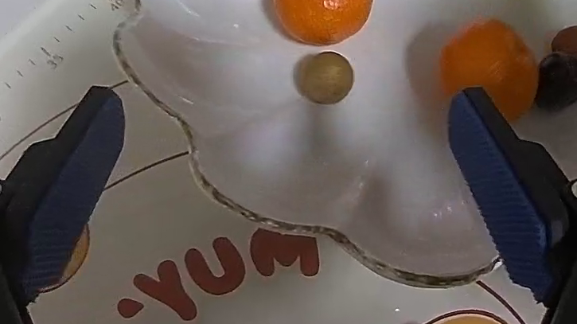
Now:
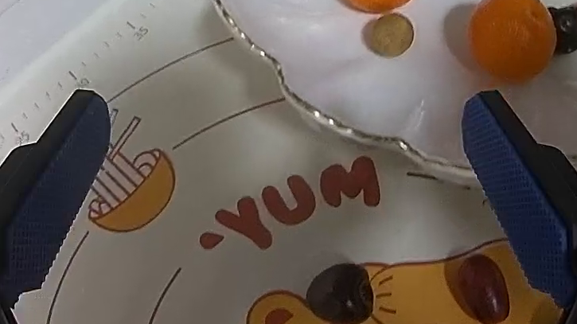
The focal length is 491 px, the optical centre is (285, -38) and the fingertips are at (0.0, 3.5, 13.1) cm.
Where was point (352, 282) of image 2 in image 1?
out of view
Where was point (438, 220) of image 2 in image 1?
[386, 289]
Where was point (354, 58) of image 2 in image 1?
[284, 104]
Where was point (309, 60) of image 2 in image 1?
[229, 106]
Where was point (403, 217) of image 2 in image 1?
[345, 286]
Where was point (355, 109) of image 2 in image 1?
[281, 168]
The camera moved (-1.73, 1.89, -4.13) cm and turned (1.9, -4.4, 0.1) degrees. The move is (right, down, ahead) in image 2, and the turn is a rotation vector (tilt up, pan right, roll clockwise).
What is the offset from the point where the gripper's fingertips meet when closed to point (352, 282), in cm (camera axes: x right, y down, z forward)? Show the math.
Match in image 1: out of view, so can't triangulate
Depth by eye ≈ 16.1 cm
Right of the camera ≈ 2.6 cm
Down from the camera ≈ 12.5 cm
Offset = (right, down, depth) − fingertips = (2.6, 12.5, 16.1) − (0.0, 3.5, 13.1) = (2.6, 9.0, 3.0) cm
Would closing now pinch that exact spot? no
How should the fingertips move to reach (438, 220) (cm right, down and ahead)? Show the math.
Match in image 1: (386, 289)
Lens distortion: too large to triangulate
Depth by eye ≈ 19.5 cm
Right of the camera ≈ 7.0 cm
Down from the camera ≈ 11.8 cm
Offset = (right, down, depth) − fingertips = (7.0, 11.8, 19.5) − (0.0, 3.5, 13.1) = (7.0, 8.3, 6.4) cm
Would closing now pinch that exact spot? no
